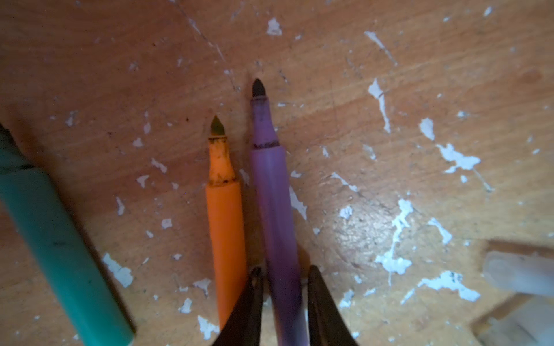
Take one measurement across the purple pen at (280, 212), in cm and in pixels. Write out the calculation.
Real size ≈ 1.3 cm
Opposite edges: (260, 215), (291, 211)
Size in the image = √((291 - 260)² + (215 - 211)²) = 31 px
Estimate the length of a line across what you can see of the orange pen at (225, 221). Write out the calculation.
Real size ≈ 1.4 cm
Opposite edges: (209, 223), (243, 220)
Size in the image = √((243 - 209)² + (223 - 220)²) = 34 px
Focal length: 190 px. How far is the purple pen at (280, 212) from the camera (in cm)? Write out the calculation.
Depth = focal length · real size / size in the image = 190 · 1.3 / 31 = 8.0 cm
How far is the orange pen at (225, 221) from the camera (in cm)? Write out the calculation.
Depth = focal length · real size / size in the image = 190 · 1.4 / 34 = 7.8 cm
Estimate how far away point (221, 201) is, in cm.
8.2
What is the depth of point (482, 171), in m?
0.09
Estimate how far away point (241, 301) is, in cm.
7.1
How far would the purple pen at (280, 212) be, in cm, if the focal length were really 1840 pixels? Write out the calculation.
Depth = focal length · real size / size in the image = 1840 · 1.3 / 31 = 77.2 cm
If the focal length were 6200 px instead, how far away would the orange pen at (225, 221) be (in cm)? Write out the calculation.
Depth = focal length · real size / size in the image = 6200 · 1.4 / 34 = 255.3 cm
